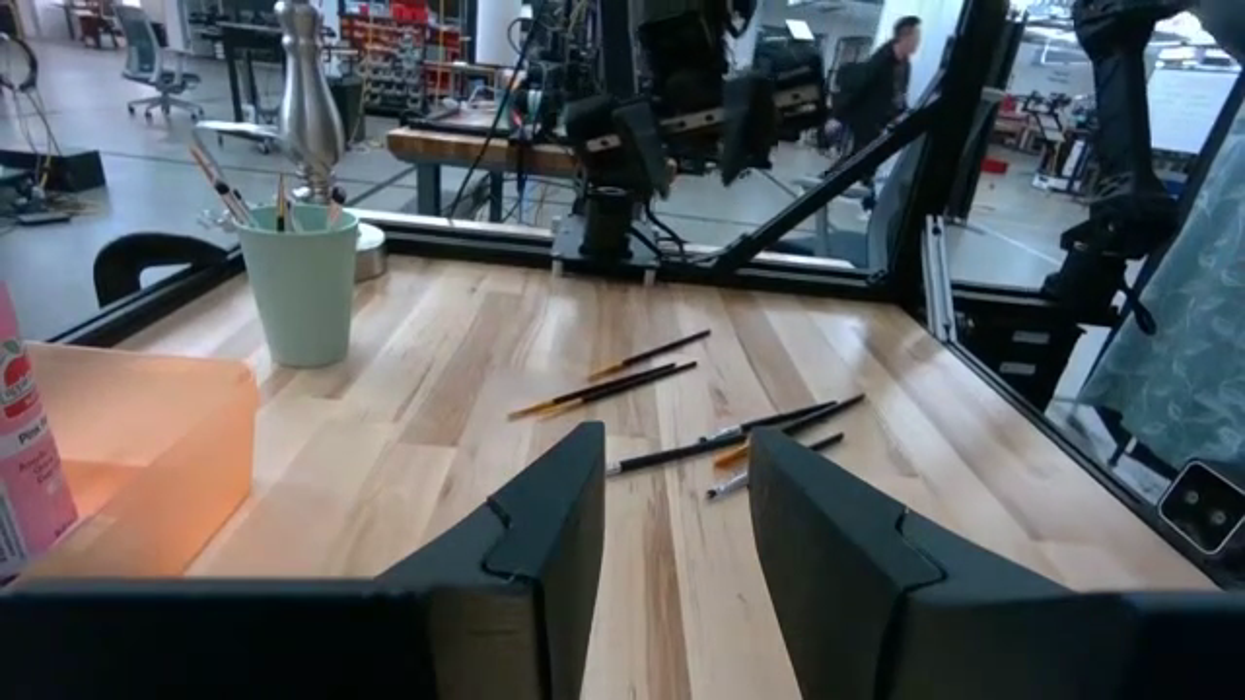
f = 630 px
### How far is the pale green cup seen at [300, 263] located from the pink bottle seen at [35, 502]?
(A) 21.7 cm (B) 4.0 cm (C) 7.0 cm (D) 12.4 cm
A

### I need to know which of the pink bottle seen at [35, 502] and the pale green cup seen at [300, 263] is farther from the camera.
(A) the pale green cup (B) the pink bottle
A

